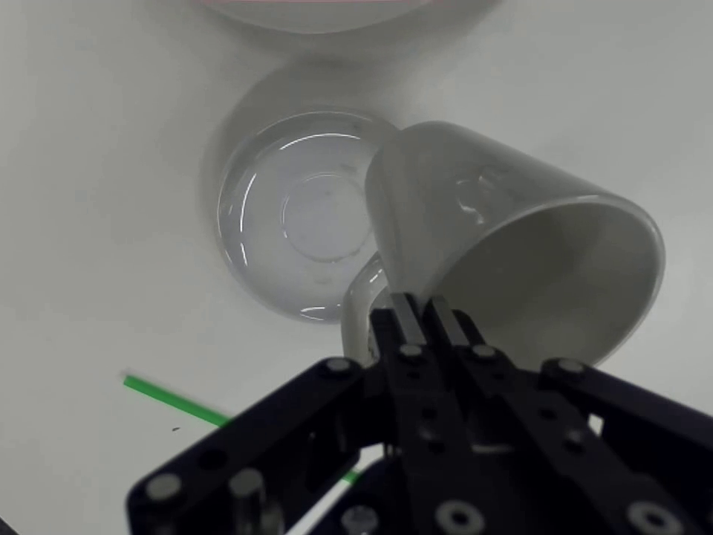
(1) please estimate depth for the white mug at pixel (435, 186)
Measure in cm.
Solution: 18.5 centimetres
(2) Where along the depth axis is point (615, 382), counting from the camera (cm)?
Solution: 12.0 centimetres
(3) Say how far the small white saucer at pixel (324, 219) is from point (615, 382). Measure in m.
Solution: 0.239 metres
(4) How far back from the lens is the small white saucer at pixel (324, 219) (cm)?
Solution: 33.8 centimetres
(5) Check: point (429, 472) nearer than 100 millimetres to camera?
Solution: yes
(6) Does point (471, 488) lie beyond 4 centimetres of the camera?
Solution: yes
